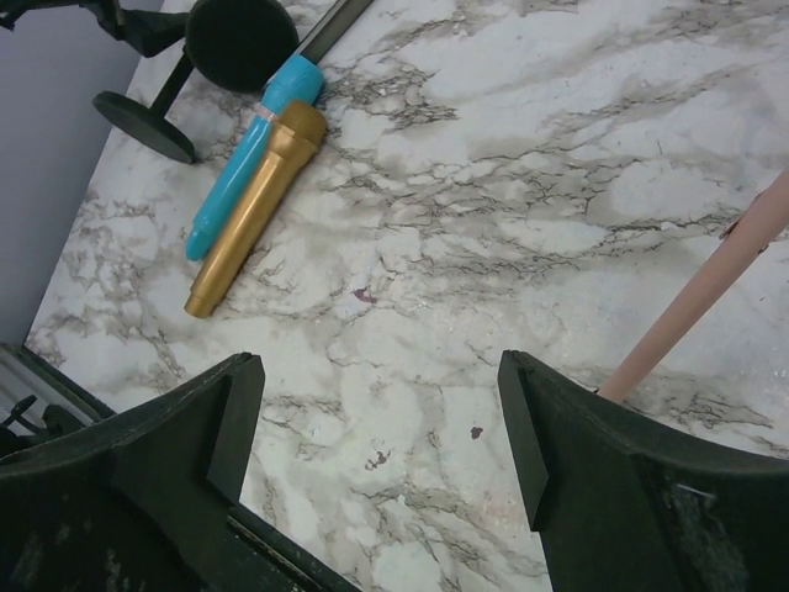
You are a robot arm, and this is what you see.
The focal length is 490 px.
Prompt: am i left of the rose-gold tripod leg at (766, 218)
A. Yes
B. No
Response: A. Yes

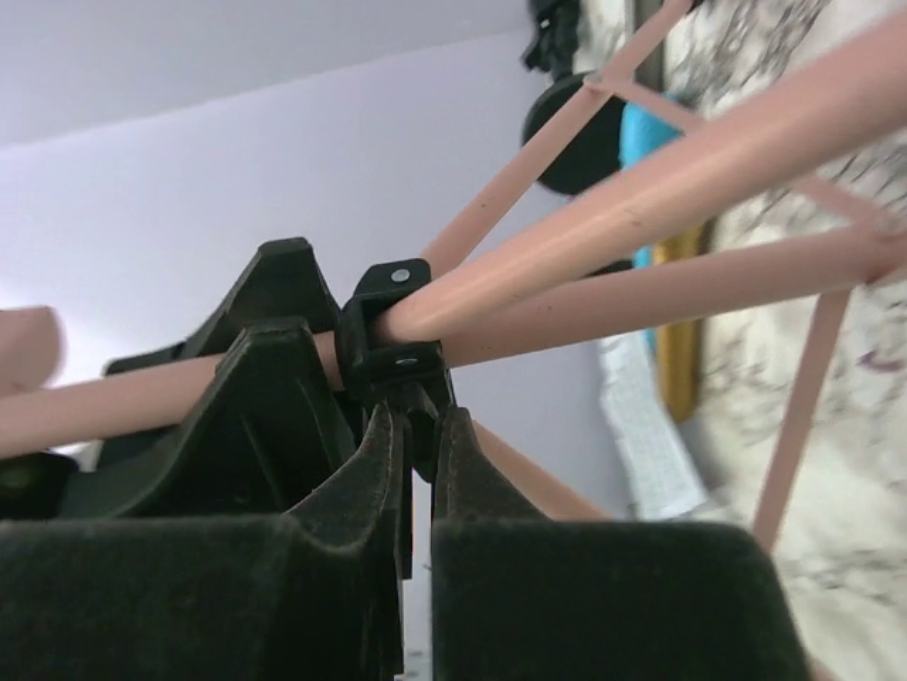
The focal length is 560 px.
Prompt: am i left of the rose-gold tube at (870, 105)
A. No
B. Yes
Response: B. Yes

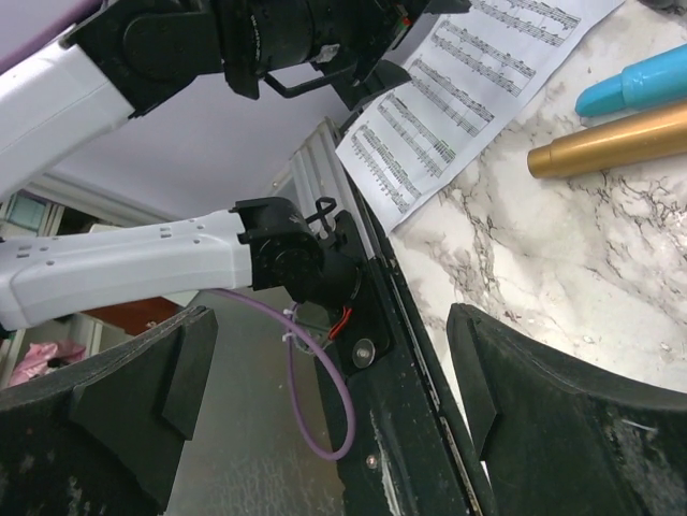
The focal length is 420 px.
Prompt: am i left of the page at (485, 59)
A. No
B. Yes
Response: B. Yes

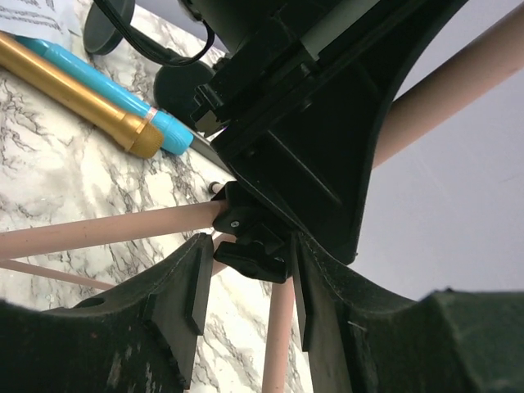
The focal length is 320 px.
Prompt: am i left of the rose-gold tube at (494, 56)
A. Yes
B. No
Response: A. Yes

